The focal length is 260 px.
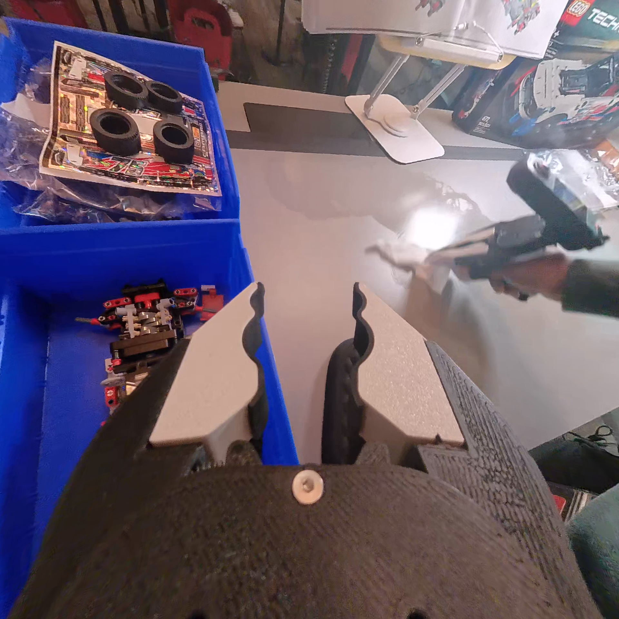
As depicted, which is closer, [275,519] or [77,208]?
[275,519]

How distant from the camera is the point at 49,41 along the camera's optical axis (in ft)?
1.030

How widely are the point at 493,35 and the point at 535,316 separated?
49.0cm

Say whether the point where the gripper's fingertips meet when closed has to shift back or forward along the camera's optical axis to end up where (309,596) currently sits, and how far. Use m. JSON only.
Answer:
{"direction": "back", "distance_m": 0.114}

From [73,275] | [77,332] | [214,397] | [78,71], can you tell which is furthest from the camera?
[78,71]

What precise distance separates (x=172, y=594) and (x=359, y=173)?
1.852 ft

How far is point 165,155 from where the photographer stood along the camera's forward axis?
1.004 feet

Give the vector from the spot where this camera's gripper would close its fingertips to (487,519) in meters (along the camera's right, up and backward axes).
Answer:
(0.032, -0.052, 0.106)

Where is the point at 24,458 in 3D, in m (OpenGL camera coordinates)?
(-0.231, -0.121, -0.210)

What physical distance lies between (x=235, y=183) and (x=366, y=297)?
0.745 feet

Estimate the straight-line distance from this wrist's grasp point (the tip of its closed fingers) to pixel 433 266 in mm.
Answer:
349

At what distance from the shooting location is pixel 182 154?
12.08 inches

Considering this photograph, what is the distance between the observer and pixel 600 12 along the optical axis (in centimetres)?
48.0

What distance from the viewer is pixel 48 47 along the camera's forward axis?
1.043 feet

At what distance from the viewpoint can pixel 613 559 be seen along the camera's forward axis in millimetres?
210

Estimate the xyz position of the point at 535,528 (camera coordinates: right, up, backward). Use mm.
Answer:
(42, -41, -48)

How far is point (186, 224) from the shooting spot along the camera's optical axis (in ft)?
0.788

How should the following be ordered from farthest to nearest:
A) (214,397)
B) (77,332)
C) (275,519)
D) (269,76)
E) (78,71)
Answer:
(269,76), (78,71), (77,332), (214,397), (275,519)

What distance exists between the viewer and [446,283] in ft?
1.416

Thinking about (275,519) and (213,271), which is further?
(213,271)

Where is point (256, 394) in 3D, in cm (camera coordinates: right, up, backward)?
(-1.5, -2.4, -7.3)

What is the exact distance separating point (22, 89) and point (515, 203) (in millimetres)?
842

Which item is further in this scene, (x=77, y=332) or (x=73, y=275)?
(x=77, y=332)

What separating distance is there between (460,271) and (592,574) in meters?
0.328

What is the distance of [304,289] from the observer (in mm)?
363

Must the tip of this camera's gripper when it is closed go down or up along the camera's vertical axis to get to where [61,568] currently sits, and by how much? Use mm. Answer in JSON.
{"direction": "down", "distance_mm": 58}
